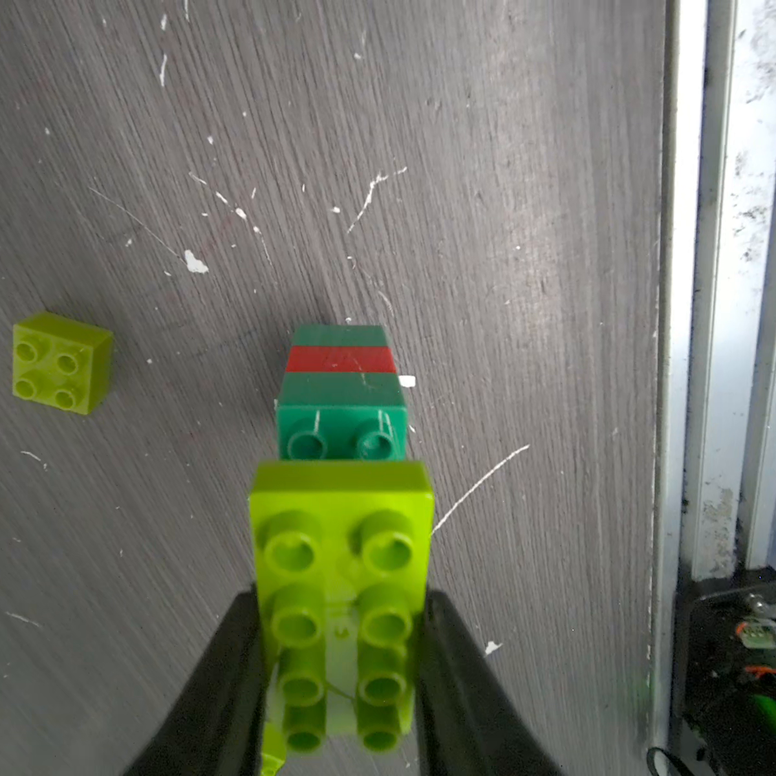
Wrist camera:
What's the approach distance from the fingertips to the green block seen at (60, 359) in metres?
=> 0.099 m
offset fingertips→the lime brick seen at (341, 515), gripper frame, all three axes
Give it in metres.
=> Right by 0.001 m, up by 0.040 m, back by 0.013 m
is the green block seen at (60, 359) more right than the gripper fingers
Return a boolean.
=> False
